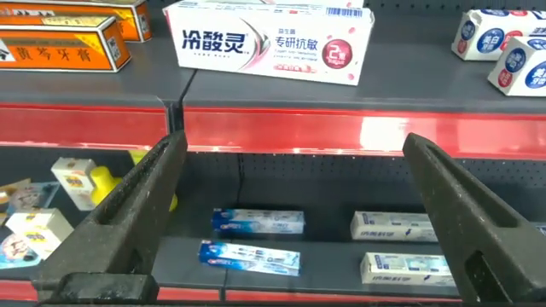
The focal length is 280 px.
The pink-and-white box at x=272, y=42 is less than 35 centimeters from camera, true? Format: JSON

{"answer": true}

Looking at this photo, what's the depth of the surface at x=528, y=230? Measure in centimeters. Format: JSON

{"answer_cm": 7.6}

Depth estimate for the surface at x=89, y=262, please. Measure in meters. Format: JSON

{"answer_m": 0.067}

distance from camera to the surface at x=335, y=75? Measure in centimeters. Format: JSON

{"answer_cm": 26.9}

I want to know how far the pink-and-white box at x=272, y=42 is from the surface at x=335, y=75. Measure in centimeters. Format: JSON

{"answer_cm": 6.8}

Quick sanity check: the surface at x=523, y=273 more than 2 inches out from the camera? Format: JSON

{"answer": true}

